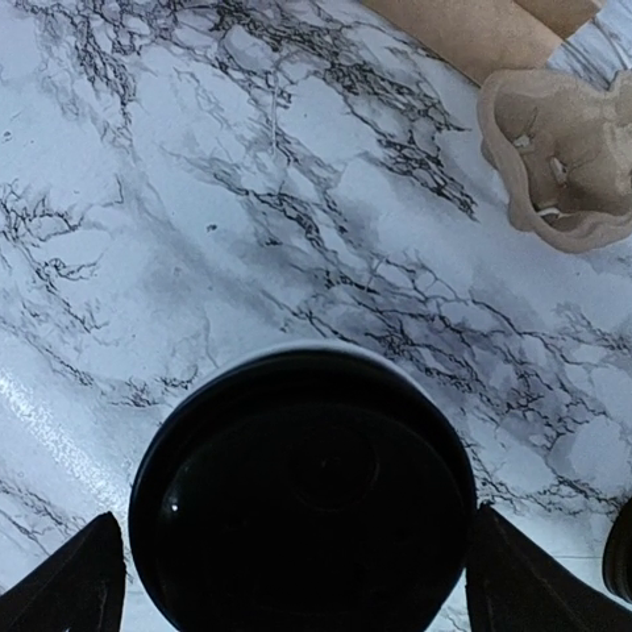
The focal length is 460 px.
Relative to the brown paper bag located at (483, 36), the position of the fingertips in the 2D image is lower.
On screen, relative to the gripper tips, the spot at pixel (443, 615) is lower.
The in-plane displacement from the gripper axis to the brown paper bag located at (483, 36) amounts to 11.3 cm to the right and 13.8 cm up.
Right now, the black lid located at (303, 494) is 1.5 cm from the gripper tips.
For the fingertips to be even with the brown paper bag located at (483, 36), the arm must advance 20.2 cm.
